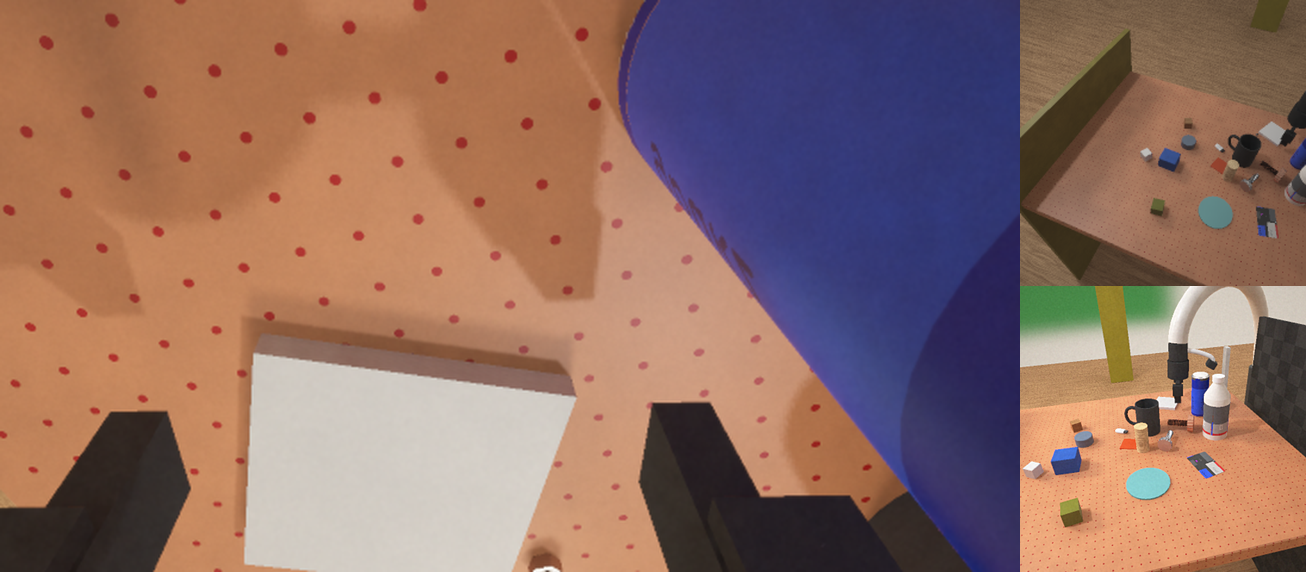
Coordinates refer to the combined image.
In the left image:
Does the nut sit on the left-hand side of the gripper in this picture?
Nope
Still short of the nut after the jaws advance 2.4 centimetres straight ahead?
Yep
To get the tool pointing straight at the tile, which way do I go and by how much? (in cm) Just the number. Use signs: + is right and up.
(-0.6, -3.3)
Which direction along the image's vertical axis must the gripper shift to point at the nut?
down
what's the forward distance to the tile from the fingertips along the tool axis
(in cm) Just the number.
2.7
